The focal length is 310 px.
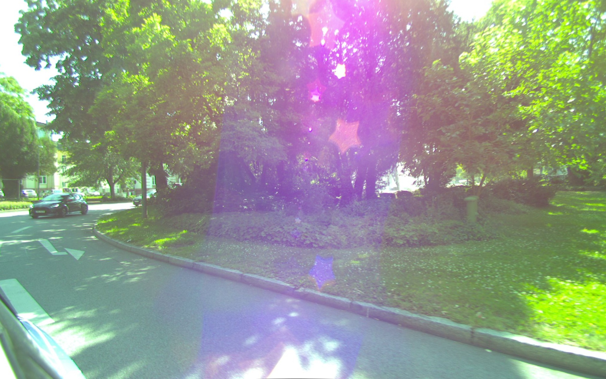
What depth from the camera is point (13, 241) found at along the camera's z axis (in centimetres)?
1010

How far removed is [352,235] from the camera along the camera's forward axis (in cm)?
705

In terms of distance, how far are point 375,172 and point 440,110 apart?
6.95m

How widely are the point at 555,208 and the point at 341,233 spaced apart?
11.8 m

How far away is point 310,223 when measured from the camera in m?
8.17

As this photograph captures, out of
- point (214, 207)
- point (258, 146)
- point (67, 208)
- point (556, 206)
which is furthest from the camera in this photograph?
point (67, 208)

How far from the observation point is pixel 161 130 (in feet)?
31.9

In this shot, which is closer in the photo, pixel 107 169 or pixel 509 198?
pixel 509 198

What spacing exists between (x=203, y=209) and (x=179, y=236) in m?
2.99

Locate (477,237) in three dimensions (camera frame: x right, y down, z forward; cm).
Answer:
(386, 103, 677)

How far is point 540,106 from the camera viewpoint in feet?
27.6

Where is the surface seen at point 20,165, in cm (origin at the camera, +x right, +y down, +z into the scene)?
(-3688, -292, 4177)

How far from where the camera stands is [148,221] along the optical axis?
522 inches

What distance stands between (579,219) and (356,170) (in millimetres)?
7063

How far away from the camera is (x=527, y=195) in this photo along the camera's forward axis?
46.1 feet

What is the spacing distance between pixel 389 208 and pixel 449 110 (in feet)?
12.5

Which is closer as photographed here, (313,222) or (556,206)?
(313,222)

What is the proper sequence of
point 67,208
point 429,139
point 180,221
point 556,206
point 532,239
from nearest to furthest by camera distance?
point 532,239 → point 429,139 → point 180,221 → point 556,206 → point 67,208

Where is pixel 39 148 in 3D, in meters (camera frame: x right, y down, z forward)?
(-35.47, -5.26, 43.17)

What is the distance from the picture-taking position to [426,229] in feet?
22.2

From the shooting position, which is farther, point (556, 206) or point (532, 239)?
point (556, 206)

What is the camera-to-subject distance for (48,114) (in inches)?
913

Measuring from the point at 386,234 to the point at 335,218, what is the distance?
174 centimetres
